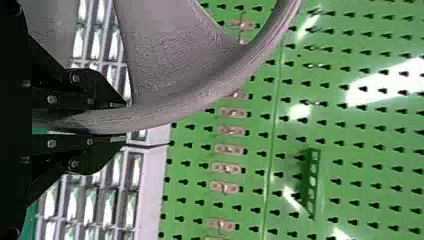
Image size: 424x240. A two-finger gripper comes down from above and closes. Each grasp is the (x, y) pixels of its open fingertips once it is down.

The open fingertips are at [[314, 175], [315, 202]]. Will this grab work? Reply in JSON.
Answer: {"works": false, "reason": "too_narrow"}

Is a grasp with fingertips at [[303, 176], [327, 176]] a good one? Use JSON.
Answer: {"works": true}

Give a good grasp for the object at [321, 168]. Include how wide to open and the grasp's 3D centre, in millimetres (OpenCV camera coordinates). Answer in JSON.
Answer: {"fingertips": [[301, 187], [328, 190]], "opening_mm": 66, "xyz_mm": [246, 161, 518]}

